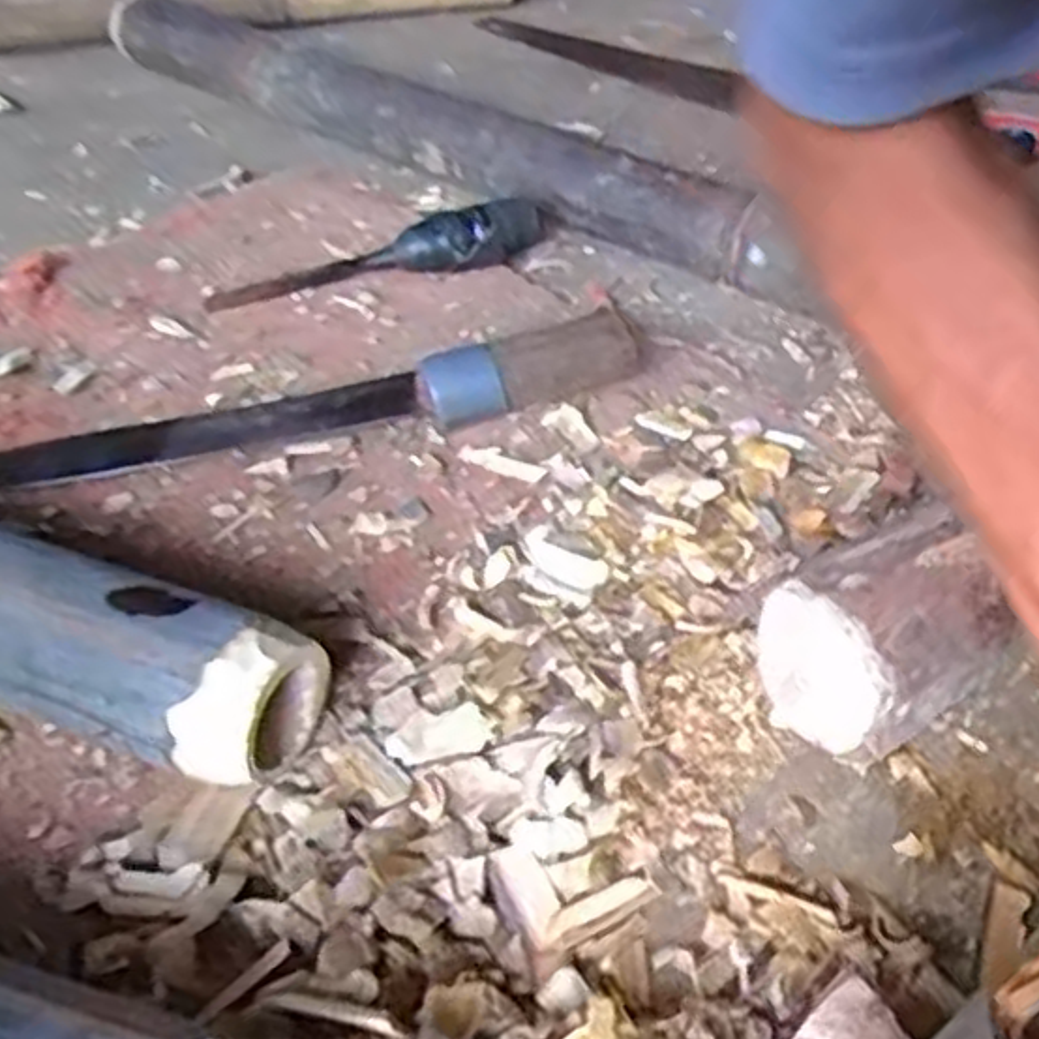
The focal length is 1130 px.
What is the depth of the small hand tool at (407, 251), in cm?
68.5
